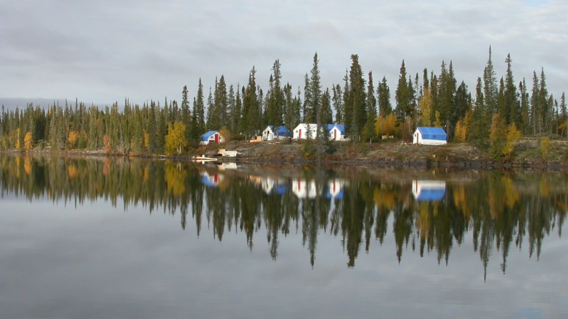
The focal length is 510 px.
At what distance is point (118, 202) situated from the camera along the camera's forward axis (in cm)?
3139

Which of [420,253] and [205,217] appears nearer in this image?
[420,253]

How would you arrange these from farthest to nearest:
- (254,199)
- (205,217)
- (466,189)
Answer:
(466,189), (254,199), (205,217)

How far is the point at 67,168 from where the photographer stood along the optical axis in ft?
214

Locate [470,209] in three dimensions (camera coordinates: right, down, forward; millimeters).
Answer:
(10241, 2771, 28219)

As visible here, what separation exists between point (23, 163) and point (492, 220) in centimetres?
7080

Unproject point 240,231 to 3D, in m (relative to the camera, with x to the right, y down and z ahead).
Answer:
(-1.85, 3.10, 22.00)

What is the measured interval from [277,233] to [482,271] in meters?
8.68

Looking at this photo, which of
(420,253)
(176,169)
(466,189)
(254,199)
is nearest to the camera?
(420,253)

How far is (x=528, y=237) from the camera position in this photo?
21125 millimetres

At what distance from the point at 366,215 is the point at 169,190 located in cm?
1788

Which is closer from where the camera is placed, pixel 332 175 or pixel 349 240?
pixel 349 240

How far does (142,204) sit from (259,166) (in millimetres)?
43950

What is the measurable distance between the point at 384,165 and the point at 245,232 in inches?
2303

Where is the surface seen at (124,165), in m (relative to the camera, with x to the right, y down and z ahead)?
(-23.17, 0.85, 74.69)

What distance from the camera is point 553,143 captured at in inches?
3137

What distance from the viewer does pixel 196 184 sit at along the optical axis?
43625 mm

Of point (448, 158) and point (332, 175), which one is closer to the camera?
point (332, 175)

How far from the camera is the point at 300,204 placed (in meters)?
30.6

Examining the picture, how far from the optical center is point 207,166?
75.6 metres

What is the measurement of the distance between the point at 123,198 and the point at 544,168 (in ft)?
203

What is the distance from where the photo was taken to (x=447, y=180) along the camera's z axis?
4853cm

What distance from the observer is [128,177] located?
50.5 meters
